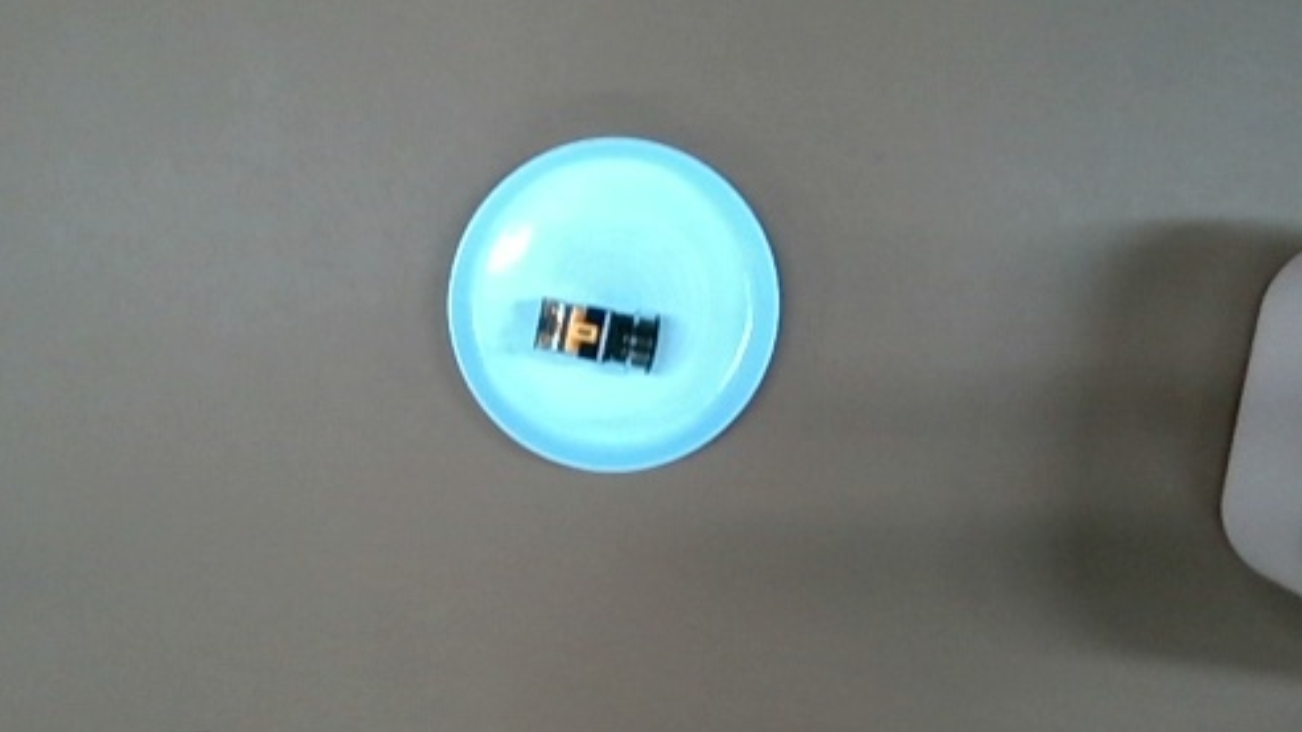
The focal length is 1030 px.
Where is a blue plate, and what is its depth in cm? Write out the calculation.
Position in the image: (621, 225)
Endpoints: (614, 138), (614, 471)
Span in pixels = 471 − 138 = 333 px
Real span ≈ 18.8 cm
Depth = focal length × real span ÷ span in pixels = 1030 × 18.8 ÷ 333 = 58.2 cm
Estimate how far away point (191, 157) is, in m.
0.59
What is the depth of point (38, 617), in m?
0.62
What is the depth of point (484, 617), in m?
0.62
